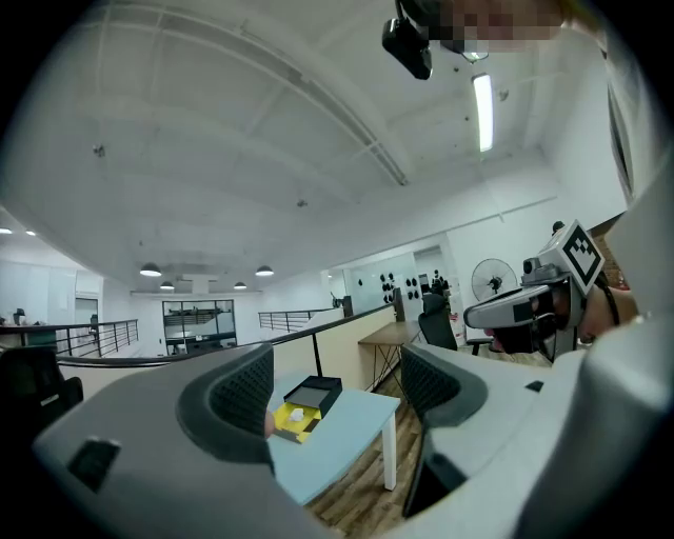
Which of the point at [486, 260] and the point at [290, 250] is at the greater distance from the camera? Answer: Probably the point at [290, 250].
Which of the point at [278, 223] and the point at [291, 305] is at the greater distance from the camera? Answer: Probably the point at [291, 305].
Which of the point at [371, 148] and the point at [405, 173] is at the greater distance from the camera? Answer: Probably the point at [405, 173].
